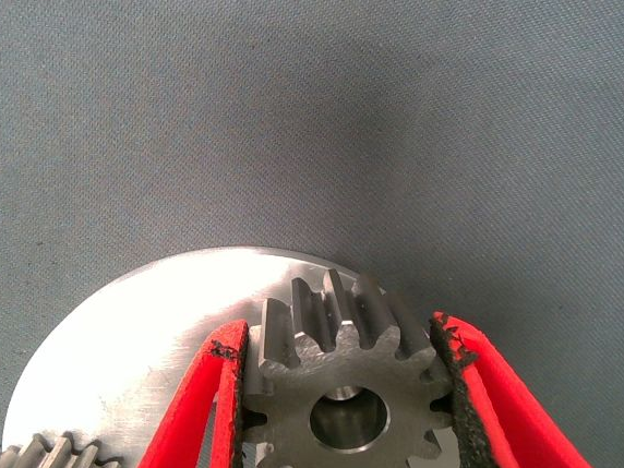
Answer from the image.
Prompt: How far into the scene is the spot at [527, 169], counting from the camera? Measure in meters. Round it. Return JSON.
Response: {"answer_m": 0.12}

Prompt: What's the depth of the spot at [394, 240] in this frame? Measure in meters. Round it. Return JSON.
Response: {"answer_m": 0.12}

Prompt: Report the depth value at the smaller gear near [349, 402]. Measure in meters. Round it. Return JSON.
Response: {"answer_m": 0.09}

